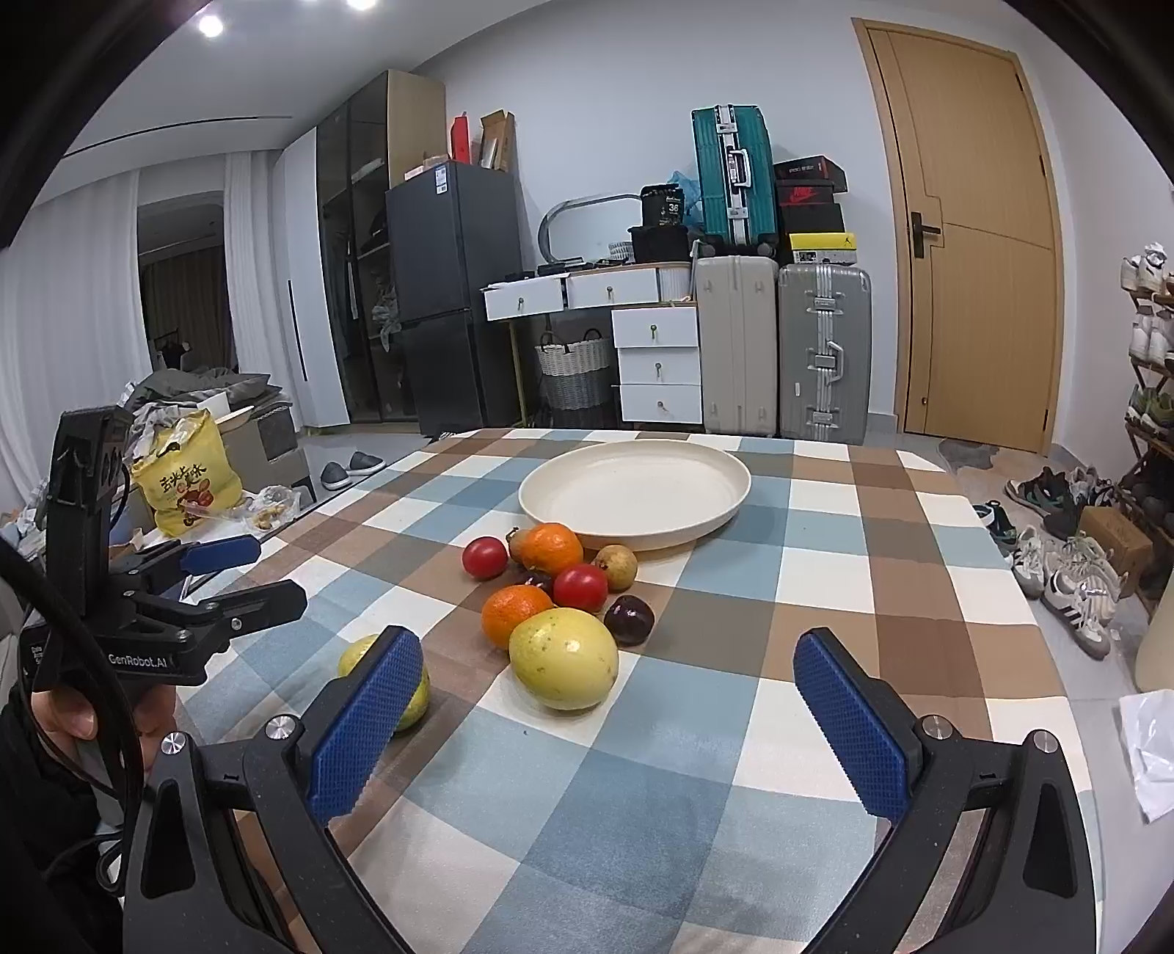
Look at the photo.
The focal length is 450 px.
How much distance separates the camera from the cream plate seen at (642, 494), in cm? That's 40.7 cm.
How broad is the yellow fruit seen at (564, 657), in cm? About 4.6 cm, judging by the image.
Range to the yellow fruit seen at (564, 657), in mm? Roughly 183 mm.
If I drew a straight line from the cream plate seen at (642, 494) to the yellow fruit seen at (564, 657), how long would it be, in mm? Around 241 mm.
